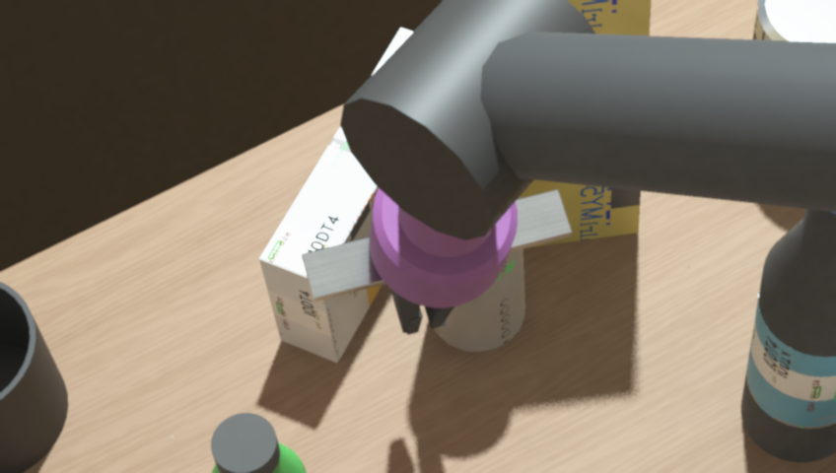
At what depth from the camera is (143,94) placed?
146.4 centimetres

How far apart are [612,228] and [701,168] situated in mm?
471

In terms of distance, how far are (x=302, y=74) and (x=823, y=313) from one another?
75.6 centimetres

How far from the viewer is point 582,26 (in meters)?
0.671

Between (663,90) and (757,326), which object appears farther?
(757,326)

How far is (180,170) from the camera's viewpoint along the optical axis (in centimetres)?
156.2

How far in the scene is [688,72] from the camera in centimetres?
59.5

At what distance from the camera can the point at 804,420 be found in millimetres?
948

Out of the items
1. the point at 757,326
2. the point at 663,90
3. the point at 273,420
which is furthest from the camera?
the point at 273,420

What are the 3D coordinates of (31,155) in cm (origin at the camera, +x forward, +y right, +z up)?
(145.0, -29.8, 6.3)

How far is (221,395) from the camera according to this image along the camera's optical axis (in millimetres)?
1034

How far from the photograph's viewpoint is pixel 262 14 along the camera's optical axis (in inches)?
57.67

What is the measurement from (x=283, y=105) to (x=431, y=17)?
88.9 centimetres

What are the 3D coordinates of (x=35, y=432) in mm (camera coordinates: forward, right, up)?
(1000, -203, -104)

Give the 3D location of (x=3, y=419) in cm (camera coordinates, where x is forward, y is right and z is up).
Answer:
(97.0, -21.3, -9.4)

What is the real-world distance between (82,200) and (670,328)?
642 mm

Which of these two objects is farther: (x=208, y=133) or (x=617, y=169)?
(x=208, y=133)

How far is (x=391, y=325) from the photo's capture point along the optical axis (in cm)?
105.0

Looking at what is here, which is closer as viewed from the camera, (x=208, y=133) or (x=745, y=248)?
(x=745, y=248)

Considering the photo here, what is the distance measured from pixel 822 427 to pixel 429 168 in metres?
0.373

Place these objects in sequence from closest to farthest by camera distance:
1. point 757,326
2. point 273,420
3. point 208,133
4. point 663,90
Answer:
1. point 663,90
2. point 757,326
3. point 273,420
4. point 208,133

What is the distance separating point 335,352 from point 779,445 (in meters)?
0.242

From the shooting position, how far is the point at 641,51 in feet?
2.017
